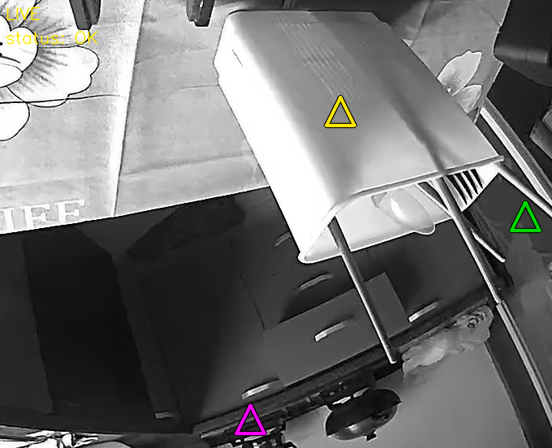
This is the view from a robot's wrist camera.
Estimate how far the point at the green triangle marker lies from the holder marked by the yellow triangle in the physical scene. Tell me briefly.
Just about 1.45 m.
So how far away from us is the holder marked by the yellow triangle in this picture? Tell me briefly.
Depth: 0.27 m.
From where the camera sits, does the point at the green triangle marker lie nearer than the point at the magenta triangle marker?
Yes
